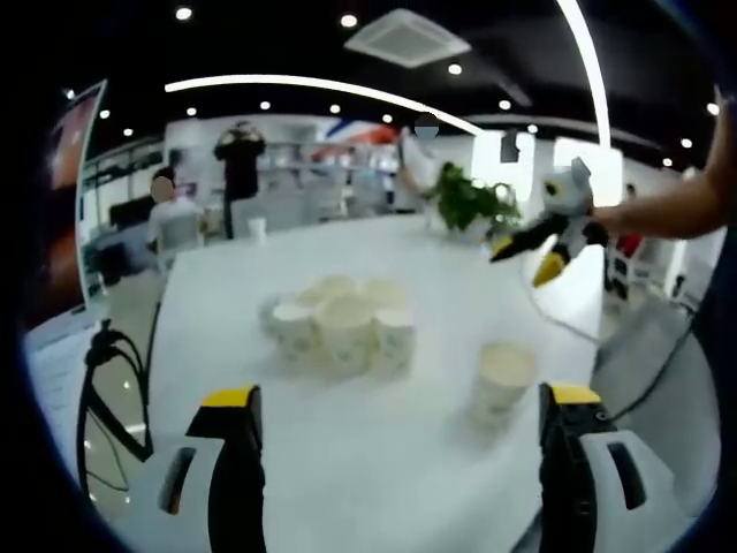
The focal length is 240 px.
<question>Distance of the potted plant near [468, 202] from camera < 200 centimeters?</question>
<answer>Yes.</answer>
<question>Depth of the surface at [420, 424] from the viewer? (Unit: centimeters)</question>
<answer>It's 23.9 centimeters away.</answer>
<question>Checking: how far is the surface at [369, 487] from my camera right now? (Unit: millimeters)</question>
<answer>It's roughly 166 millimeters from the lens.</answer>
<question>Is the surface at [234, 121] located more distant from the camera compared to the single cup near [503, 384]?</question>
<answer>Yes.</answer>
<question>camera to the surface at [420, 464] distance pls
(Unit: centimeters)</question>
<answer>Somewhere near 19.2 centimeters.</answer>
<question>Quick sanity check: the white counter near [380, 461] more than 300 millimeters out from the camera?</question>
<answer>No.</answer>
